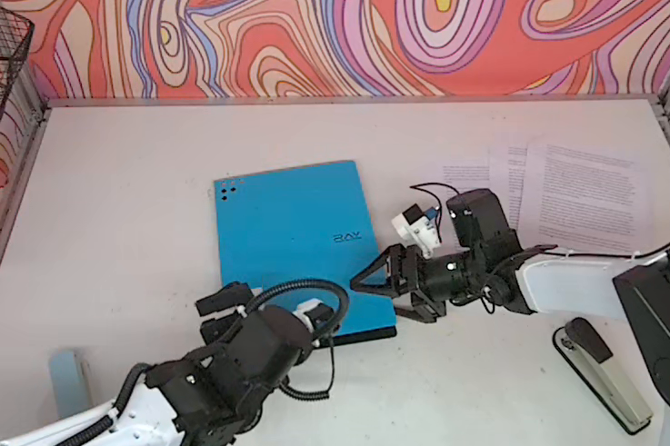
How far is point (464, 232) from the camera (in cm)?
81.9
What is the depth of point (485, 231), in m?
0.80
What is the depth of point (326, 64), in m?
1.23
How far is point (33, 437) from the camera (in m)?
0.50
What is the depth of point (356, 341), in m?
0.92
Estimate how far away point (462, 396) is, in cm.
89.0
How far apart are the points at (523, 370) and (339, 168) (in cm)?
42.0
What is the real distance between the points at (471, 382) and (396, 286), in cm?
18.8
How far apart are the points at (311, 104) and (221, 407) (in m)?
0.76
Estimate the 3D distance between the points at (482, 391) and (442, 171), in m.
0.38
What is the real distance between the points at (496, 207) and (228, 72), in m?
0.61
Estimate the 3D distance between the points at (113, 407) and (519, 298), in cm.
43.3
